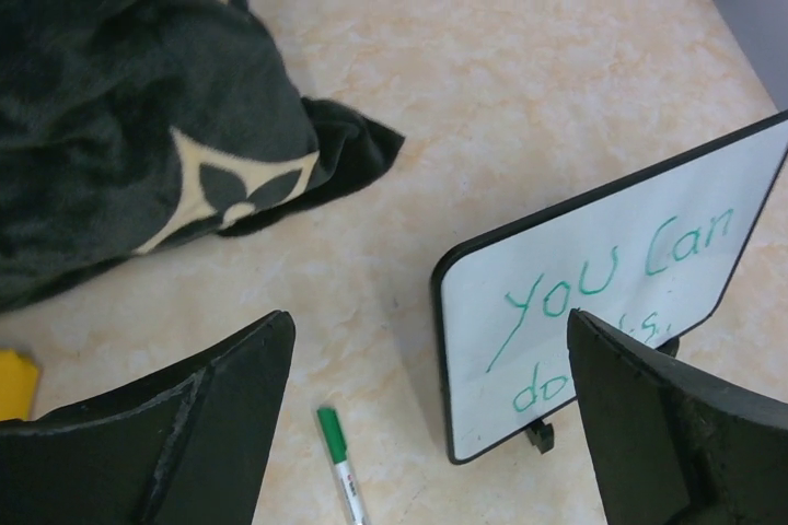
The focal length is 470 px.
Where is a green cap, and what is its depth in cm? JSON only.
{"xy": [326, 412], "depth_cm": 36.2}
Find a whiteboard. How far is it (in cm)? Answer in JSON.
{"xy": [625, 254], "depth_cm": 30.9}
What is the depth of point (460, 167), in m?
0.479
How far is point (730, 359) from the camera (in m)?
0.484
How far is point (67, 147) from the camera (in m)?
0.241
